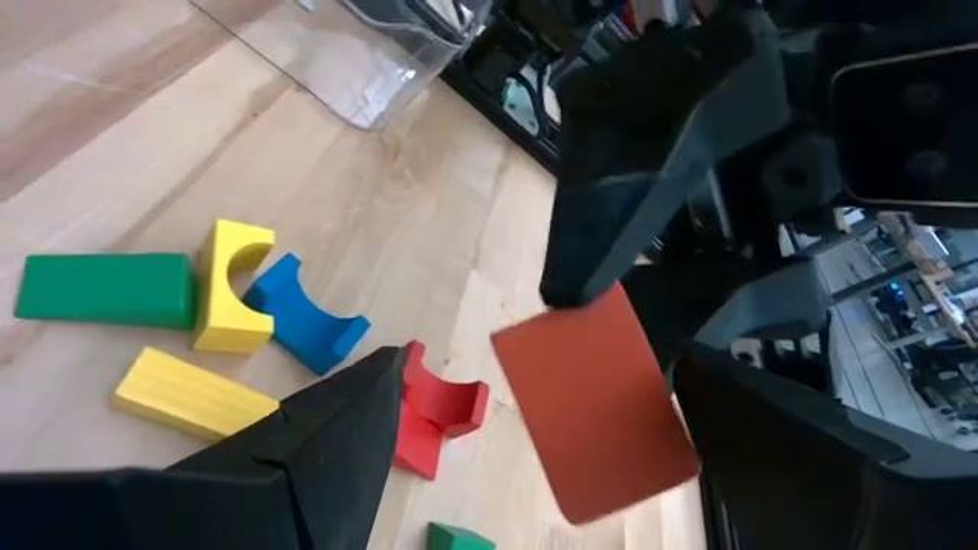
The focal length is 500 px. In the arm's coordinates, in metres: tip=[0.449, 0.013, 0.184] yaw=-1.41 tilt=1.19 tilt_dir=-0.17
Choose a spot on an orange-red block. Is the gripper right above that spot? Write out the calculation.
Orange-red block: pixel (613, 445)
Where the gripper would land: (541, 361)
Error right in the image ~ 0.012 m
Error up in the image ~ -0.018 m
Image right, in the arm's axes = (cos(yaw), sin(yaw)) = (cos(-1.41), sin(-1.41)) = (0.160, -0.987)
Image up, in the arm's axes = (-sin(yaw), cos(yaw)) = (0.987, 0.160)
Move = error right * image right + error up * image up = 0.012 * (0.160, -0.987) + (-0.018) * (0.987, 0.160) = (-0.016, -0.015) m
Target = tip + move = (0.449, 0.013) + (-0.016, -0.015) = (0.433, -0.002) m
Distance to move = sqrt((-0.016)**2 + (-0.015)**2) = 0.022 m
Lined up (within 0.02 m)? 0.022 >= 0.02, so no
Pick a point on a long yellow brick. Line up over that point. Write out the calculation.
Long yellow brick: pixel (168, 390)
Where the gripper would land: (541, 361)
Error right in the image ~ -0.057 m
Error up in the image ~ 0.044 m (as if seen from straight overhead; perspective puts the point's pixel below the landing spot)
Image right, in the arm's axes = (cos(yaw), sin(yaw)) = (cos(-1.41), sin(-1.41)) = (0.160, -0.987)
Image up, in the arm's axes = (-sin(yaw), cos(yaw)) = (0.987, 0.160)
Move = error right * image right + error up * image up = -0.057 * (0.160, -0.987) + 0.044 * (0.987, 0.160) = (0.034, 0.063) m
Target = tip + move = (0.449, 0.013) + (0.034, 0.063) = (0.483, 0.076) m
Distance to move = sqrt(0.034**2 + 0.063**2) = 0.072 m
Lined up before the move (within 0.02 m)? 0.072 >= 0.02, so no
